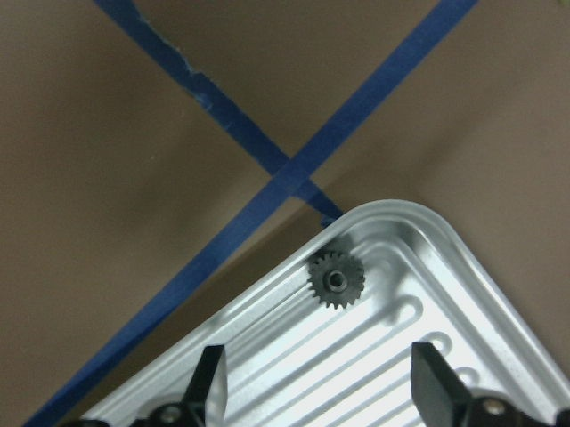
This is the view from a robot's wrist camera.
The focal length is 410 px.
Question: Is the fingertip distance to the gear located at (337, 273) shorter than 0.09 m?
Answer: yes

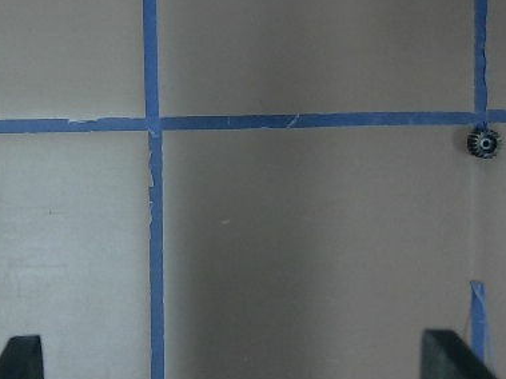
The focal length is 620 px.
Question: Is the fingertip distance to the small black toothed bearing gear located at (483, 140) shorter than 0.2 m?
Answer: no

